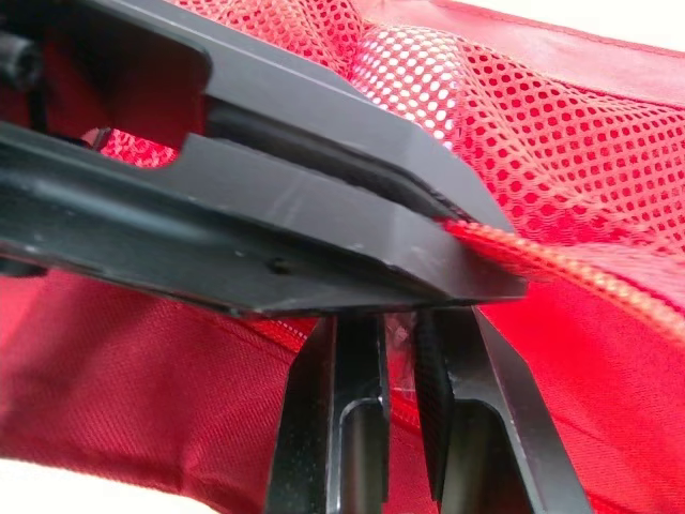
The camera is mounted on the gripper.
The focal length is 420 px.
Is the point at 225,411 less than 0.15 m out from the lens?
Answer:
Yep
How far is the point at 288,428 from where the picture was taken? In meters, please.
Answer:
Approx. 0.060 m
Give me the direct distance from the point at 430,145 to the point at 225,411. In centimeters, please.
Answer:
Approx. 7.2 cm
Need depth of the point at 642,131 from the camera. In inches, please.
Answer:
Approx. 5.4 in
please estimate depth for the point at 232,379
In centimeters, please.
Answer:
Approx. 9.7 cm
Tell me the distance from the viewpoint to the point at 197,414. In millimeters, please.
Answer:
Approx. 94 mm
